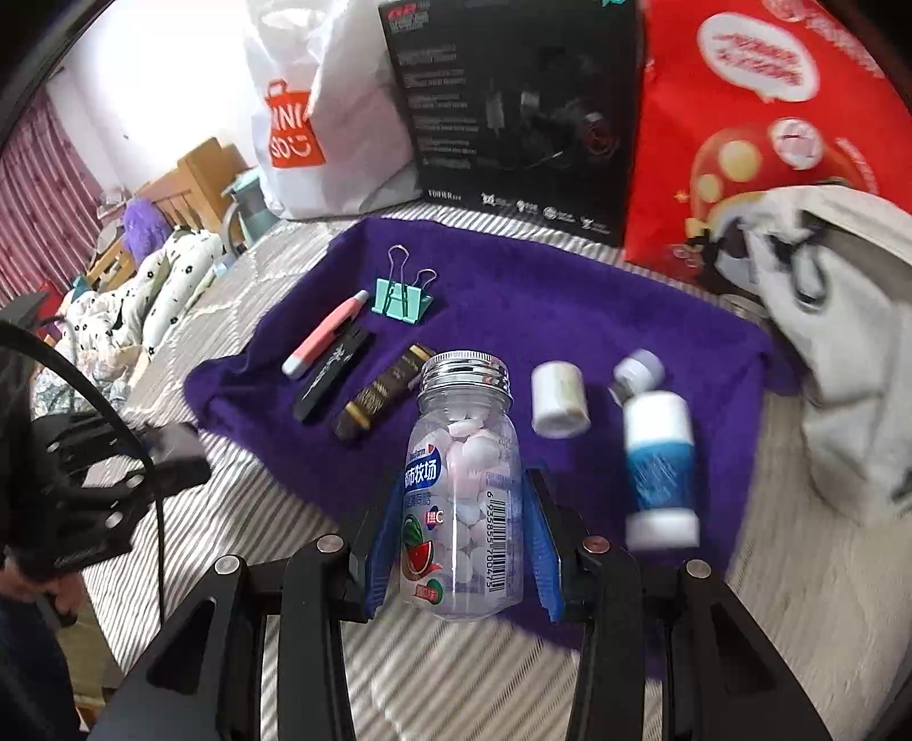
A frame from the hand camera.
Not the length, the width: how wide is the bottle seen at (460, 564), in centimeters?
3.4
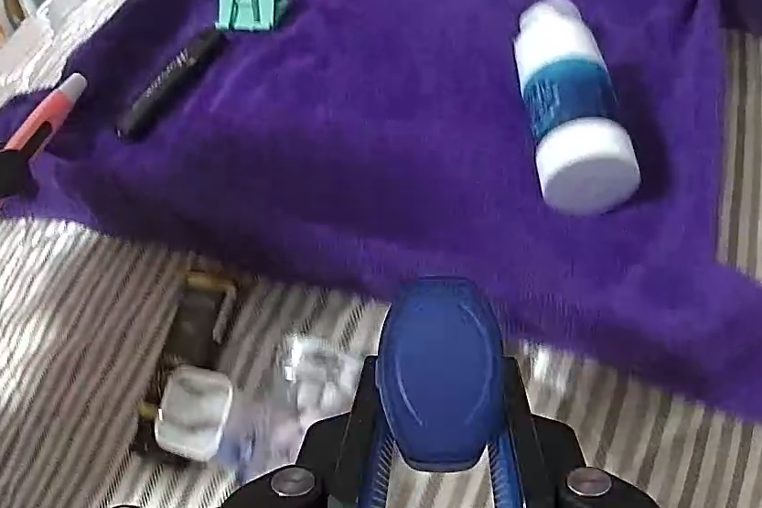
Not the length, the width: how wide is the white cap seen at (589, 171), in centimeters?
3.4
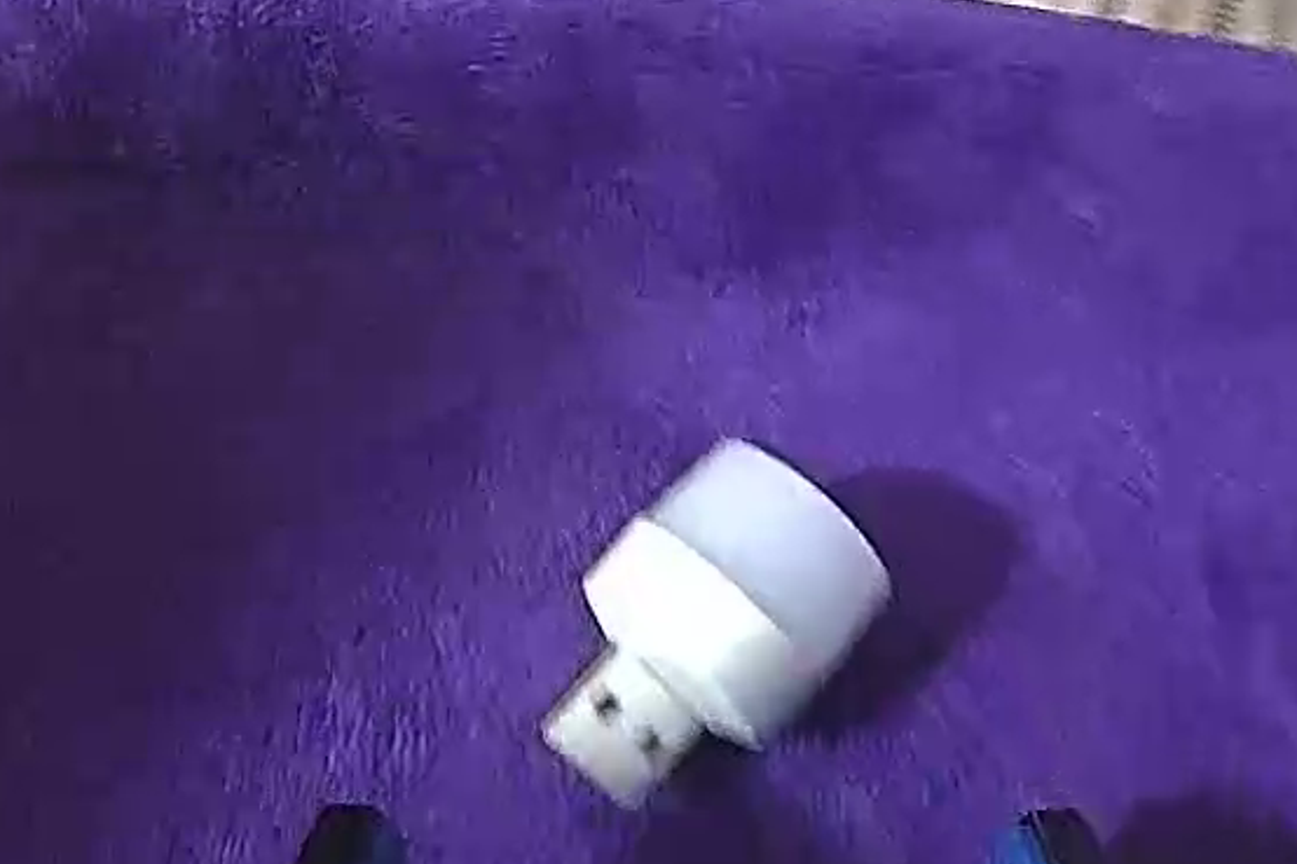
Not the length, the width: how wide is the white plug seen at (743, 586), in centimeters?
2.4
